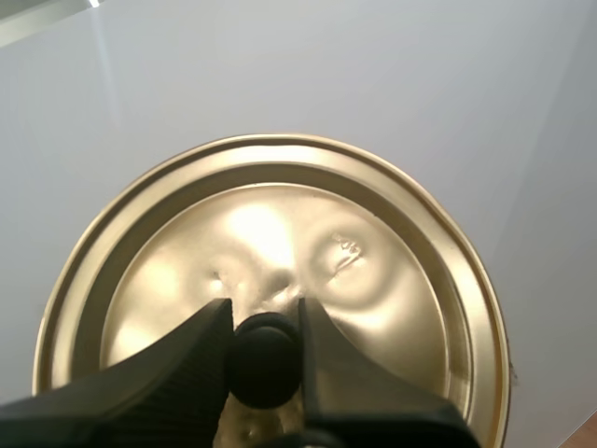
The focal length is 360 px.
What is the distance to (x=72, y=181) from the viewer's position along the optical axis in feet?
1.452

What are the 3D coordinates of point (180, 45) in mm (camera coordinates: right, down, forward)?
(-165, -236, 477)

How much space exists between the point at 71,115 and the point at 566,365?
0.780 meters

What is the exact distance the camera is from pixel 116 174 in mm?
449

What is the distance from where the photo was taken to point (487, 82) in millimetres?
502

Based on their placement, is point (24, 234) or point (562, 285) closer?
point (24, 234)

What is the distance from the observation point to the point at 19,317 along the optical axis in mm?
414

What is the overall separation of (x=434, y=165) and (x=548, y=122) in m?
0.189

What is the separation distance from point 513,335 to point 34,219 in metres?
0.638

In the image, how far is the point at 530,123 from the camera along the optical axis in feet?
1.639

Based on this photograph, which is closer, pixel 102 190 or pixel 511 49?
pixel 102 190

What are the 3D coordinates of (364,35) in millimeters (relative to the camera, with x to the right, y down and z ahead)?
(82, -259, 498)

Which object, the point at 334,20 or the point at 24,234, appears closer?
the point at 24,234

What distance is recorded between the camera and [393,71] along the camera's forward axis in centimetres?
49.2

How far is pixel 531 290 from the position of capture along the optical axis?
49.7 cm

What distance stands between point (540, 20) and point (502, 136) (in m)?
0.202

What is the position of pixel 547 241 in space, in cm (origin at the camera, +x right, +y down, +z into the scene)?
(33.3, 2.5, 49.4)

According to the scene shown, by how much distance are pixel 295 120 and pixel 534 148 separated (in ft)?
1.087

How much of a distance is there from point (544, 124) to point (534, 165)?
0.063 meters

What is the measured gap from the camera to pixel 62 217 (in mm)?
434

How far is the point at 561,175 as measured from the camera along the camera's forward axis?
494 mm
